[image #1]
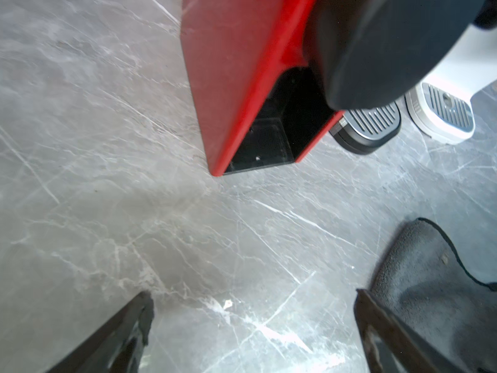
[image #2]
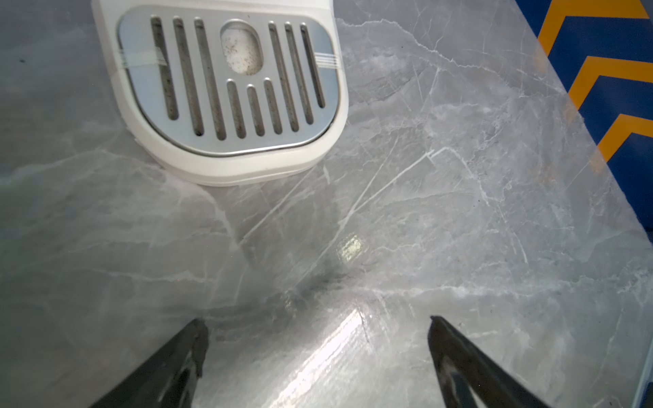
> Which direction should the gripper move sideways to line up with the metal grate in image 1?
right
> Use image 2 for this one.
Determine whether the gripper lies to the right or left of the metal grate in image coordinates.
right
